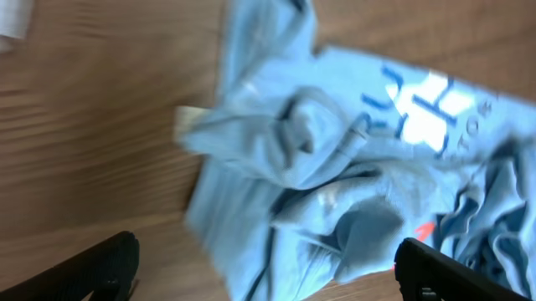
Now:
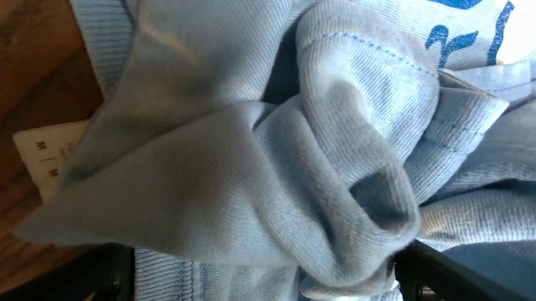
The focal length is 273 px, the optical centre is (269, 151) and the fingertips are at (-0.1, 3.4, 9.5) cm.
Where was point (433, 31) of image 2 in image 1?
[362, 115]
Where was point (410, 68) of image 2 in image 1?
[335, 120]
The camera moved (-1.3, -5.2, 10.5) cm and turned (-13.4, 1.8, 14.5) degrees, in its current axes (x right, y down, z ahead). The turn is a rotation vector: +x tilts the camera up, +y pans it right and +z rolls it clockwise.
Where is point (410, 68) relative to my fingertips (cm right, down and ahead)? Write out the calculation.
Same point in image 1: (335, 120)
Lens distortion: small
Without the rotation = (335, 120) rotated by (13.4, -1.8, -14.5) degrees = (311, 38)
Disparity in x = 311 − 410 = -99 px
Pixels from centre = 311 − 269 = 42 px
Depth = (focal length × move right − pixels from centre × move ahead) / disparity = (273 × (-1.3) − 42 × 10.5) / (-99) = (-354.9 − 441) / (-99) = -795.9 / (-99) = 8.0 cm
Right of the camera = (x − centre x) × depth / focal length = (410 − 269) × 8.0 / 273 = 4.1 cm
Down from the camera = (y − centre y) × depth / focal length = (68 − 151) × 8.0 / 273 = -2.4 cm
Offset = (right, down, depth) − fingertips = (4.1, -2.4, 8.0) − (-0.1, 3.4, 9.5) = (4.2, -5.8, -1.5) cm
Between the fingers? no
